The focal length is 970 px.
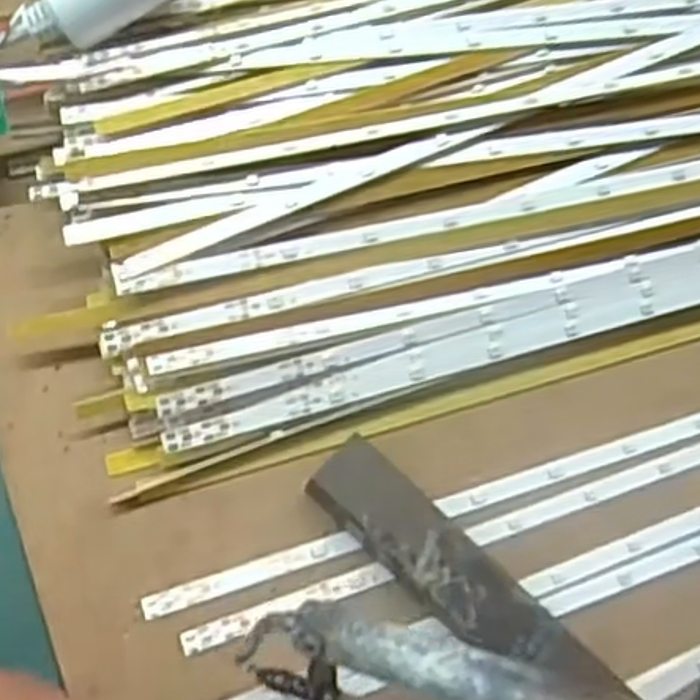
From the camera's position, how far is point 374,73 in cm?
30.1

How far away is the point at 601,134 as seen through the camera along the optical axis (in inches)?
12.18

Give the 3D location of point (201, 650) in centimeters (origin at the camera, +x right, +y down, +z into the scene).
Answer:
(-4.2, 8.3, 27.0)

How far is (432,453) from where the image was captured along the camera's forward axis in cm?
29.8

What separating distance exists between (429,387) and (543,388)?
0.04m

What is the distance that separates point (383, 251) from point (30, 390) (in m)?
0.12

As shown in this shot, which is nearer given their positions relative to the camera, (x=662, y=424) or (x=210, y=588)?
(x=210, y=588)

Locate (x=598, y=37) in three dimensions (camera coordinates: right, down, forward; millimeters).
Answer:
(78, -100, 313)

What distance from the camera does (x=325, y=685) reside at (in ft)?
0.79

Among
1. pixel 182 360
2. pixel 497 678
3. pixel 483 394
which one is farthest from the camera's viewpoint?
pixel 483 394

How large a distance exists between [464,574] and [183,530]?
3.10 inches

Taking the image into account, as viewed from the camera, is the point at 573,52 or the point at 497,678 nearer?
the point at 497,678

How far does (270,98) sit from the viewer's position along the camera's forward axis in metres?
0.29

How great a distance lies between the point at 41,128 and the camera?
29.3cm

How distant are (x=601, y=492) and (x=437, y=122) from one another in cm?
12.2

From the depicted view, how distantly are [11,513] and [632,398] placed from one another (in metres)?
0.19

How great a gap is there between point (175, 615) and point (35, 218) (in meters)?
0.13

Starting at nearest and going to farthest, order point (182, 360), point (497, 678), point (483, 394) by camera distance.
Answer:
point (497, 678) < point (182, 360) < point (483, 394)

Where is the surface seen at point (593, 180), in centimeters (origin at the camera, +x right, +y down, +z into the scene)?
(7.5, -5.4, 31.1)

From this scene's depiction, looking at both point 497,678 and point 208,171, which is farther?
point 208,171

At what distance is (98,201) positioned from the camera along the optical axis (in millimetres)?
274

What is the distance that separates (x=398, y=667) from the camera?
8.82 inches

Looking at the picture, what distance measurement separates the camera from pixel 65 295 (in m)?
0.30
